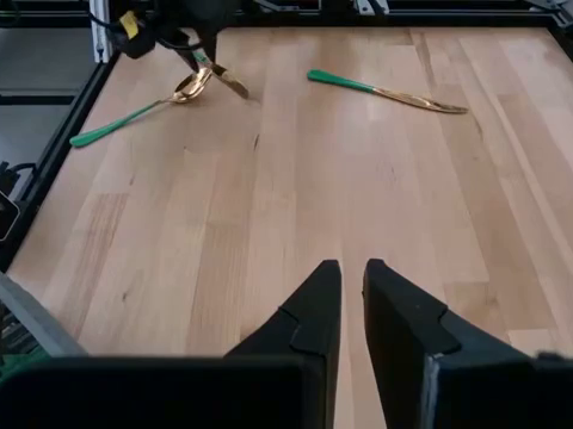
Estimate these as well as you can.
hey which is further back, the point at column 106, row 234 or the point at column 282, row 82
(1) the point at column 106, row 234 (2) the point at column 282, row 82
(2)
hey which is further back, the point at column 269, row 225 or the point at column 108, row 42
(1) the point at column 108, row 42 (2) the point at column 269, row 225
(1)
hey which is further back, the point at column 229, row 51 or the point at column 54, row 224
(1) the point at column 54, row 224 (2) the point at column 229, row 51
(2)
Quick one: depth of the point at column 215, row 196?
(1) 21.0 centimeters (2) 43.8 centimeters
(2)
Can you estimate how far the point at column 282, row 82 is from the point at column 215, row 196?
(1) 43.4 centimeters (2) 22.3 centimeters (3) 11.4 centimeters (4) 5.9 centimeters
(2)
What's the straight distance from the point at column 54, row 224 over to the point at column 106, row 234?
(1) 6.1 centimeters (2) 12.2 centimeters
(1)
